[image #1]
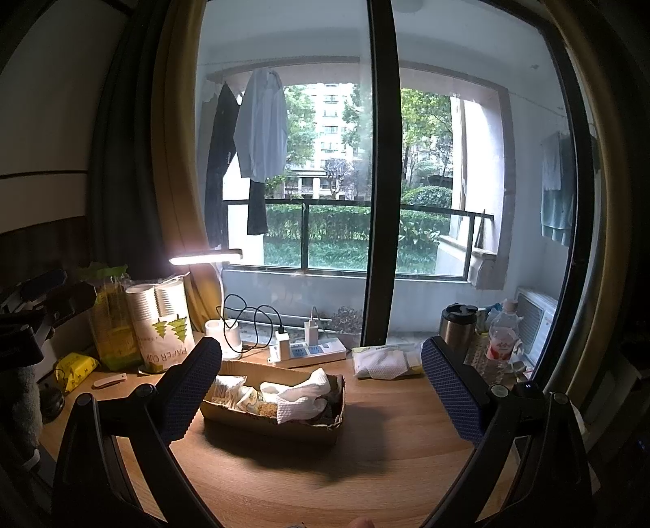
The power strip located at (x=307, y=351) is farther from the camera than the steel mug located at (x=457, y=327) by 12 centimetres.
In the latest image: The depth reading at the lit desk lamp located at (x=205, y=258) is 46 centimetres.
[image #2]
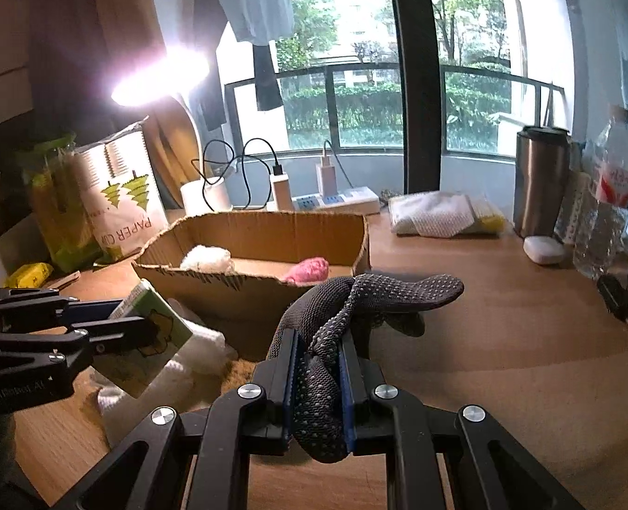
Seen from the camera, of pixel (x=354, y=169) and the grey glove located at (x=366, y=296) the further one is pixel (x=354, y=169).
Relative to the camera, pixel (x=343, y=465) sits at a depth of 15 centimetres.
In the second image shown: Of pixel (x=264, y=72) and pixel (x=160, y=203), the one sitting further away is pixel (x=264, y=72).
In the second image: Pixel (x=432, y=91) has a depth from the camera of 46 centimetres.
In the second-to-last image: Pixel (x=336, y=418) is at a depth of 34 centimetres.
